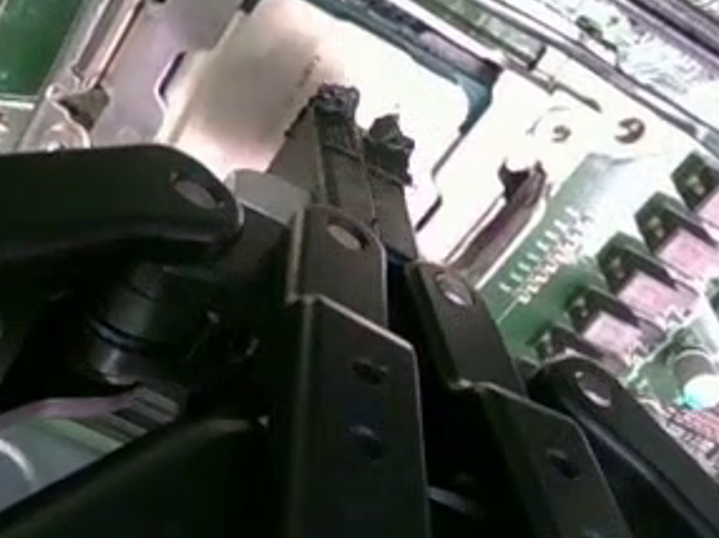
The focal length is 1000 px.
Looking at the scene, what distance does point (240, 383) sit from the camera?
0.332ft

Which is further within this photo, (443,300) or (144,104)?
(144,104)

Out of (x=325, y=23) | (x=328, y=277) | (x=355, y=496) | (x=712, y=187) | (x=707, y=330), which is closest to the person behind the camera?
(x=355, y=496)

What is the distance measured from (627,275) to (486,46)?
0.052 meters

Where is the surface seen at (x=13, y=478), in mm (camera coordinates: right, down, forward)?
(-70, 42, 196)

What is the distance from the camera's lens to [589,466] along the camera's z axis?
0.321 ft

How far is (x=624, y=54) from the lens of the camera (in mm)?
165

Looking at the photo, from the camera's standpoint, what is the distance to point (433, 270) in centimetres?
13.1

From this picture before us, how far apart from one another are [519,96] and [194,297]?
7.7cm

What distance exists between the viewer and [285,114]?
16.3 centimetres

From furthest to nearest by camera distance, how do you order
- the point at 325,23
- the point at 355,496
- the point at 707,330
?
the point at 707,330, the point at 325,23, the point at 355,496

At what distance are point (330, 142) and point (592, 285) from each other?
0.065 m

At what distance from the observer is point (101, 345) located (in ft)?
0.347

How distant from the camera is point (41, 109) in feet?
0.534

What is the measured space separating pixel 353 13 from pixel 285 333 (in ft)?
0.244

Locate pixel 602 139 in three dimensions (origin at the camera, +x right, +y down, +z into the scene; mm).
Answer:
(41, -22, 174)

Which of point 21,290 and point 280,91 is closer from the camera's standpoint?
point 21,290

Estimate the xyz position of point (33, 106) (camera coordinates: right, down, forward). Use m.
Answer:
(-0.056, -0.028, 0.166)

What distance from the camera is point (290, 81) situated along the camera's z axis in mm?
159

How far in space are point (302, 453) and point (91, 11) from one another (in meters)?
0.100

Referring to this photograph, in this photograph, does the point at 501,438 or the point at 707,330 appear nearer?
the point at 501,438

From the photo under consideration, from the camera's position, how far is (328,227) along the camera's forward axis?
0.124 metres

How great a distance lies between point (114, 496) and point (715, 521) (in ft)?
0.209
